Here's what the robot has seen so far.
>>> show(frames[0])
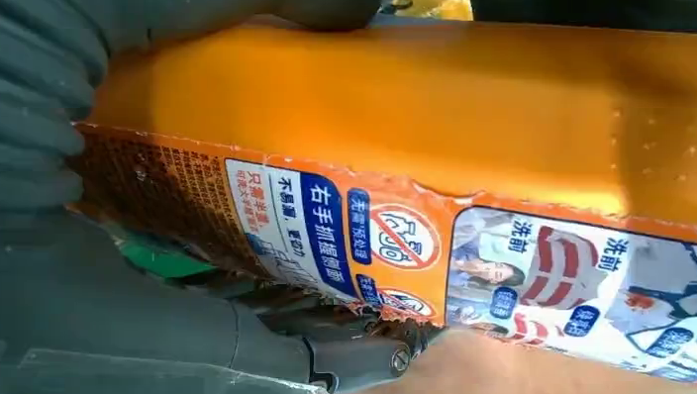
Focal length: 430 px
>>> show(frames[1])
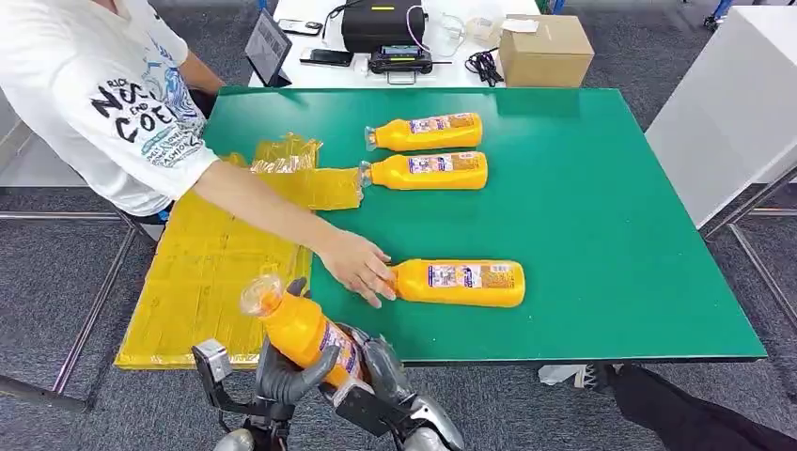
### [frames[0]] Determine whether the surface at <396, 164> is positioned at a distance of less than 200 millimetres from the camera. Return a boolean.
True

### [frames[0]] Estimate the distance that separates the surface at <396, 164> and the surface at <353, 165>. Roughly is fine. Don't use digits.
Nine millimetres

